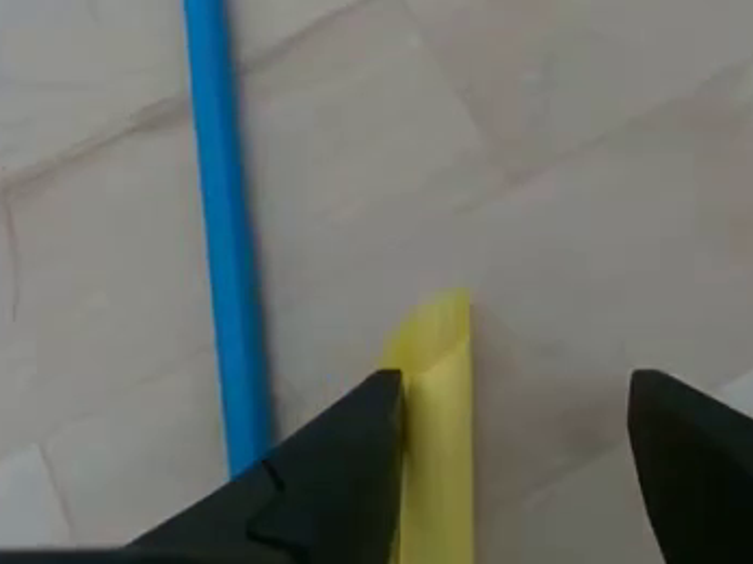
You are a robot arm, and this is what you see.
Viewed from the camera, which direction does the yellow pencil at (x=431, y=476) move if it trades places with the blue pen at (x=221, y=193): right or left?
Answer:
Left.
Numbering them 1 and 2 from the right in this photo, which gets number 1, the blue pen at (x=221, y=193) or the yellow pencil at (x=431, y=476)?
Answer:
The yellow pencil.
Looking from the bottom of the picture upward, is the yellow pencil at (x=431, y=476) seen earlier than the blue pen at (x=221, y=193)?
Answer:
Yes.
